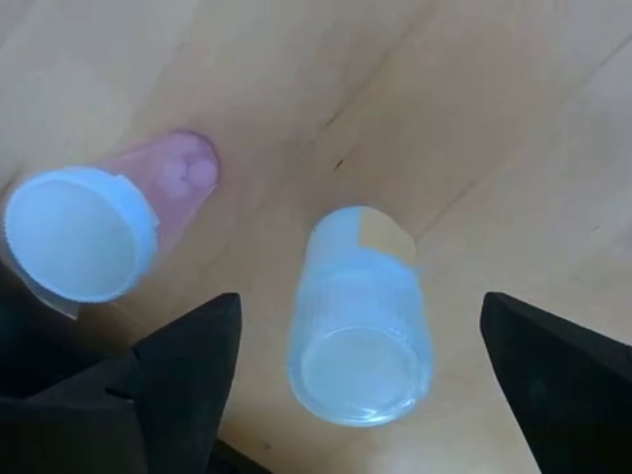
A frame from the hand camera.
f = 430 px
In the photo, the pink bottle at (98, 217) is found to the left of the gripper.
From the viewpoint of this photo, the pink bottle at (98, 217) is 3.1 inches away.
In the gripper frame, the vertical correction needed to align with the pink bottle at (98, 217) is 1.3 inches up.
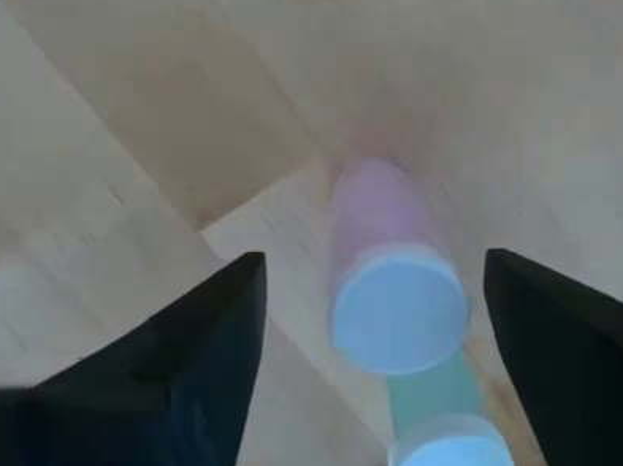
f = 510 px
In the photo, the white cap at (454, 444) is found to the right of the gripper.
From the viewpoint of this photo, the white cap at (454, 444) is 4.3 inches away.
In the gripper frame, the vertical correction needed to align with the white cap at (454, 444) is 1.3 inches down.
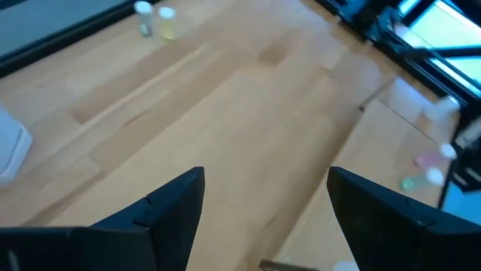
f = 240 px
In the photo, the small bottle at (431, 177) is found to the right of the gripper.
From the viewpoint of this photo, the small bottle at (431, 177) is 15.0 inches away.
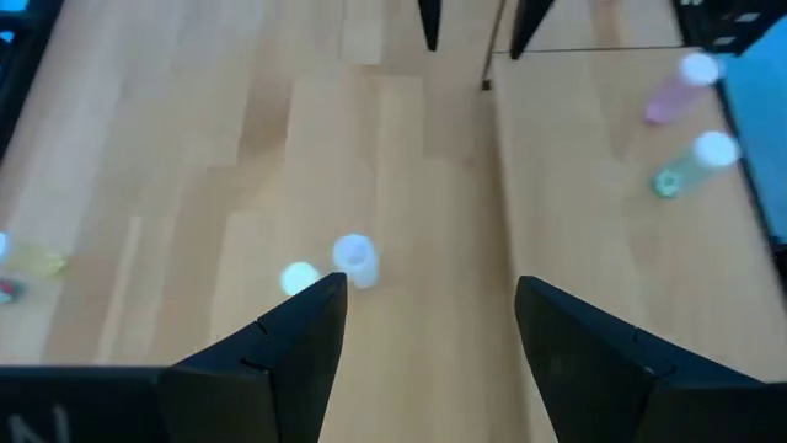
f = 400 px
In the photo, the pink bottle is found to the right of the gripper.
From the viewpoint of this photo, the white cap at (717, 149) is 10.5 inches away.
